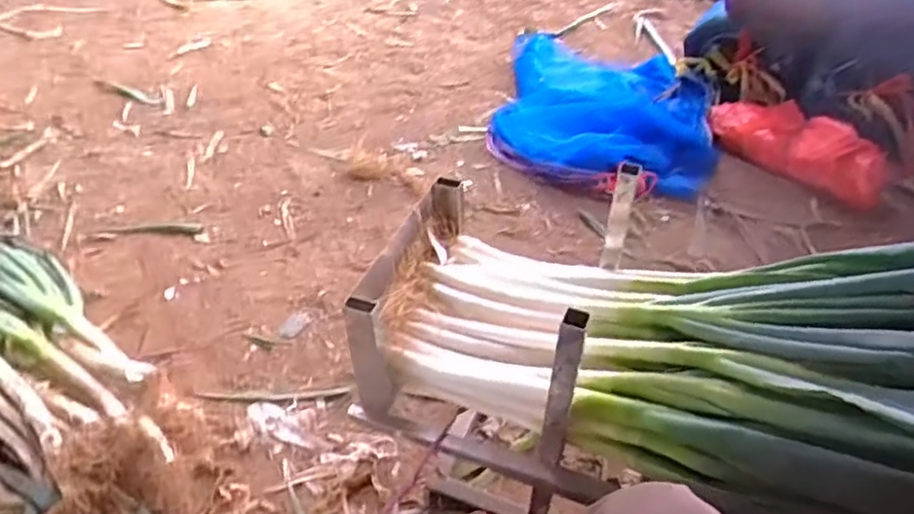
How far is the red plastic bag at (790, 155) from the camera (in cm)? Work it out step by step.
Edge pixels: (712, 107), (888, 183)
Actual span ~ 35.9 cm
Span in pixels = sqrt((888 - 712)**2 + (183 - 107)**2) = 192 px
Focal length ~ 640 px
Depth = focal length * actual span / span in pixels = 640 * 35.9 / 192 = 119.7 cm
